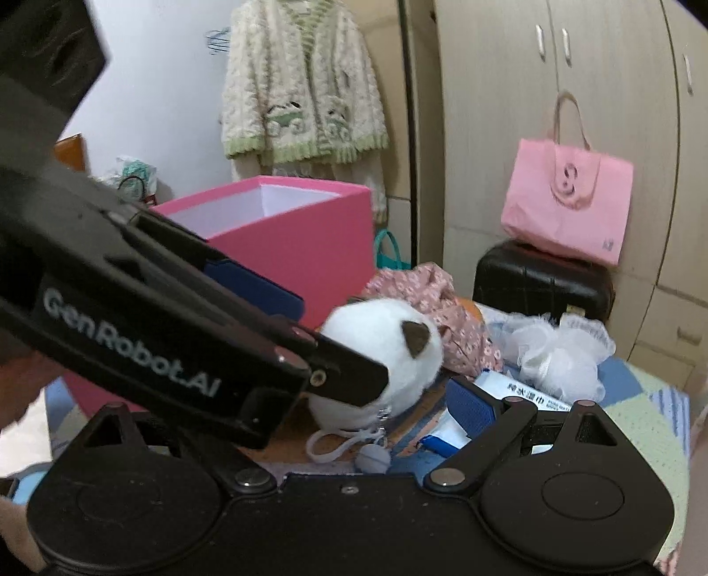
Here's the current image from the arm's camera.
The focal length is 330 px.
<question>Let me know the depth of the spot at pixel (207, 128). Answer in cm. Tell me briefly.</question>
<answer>Measured from the camera, the spot at pixel (207, 128) is 128.8 cm away.</answer>
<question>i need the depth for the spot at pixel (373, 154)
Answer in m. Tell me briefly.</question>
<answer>From the viewpoint of this photo, the spot at pixel (373, 154) is 1.134 m away.</answer>
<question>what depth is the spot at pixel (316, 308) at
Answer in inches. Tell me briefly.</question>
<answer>From the viewpoint of this photo, the spot at pixel (316, 308) is 11.3 in away.</answer>
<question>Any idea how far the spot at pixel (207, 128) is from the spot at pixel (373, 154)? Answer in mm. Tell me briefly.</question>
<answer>The spot at pixel (207, 128) and the spot at pixel (373, 154) are 819 mm apart.</answer>
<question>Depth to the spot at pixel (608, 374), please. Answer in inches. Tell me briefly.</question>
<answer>Seen from the camera, the spot at pixel (608, 374) lies at a depth of 8.1 in.</answer>
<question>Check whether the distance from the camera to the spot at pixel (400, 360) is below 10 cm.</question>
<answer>no</answer>
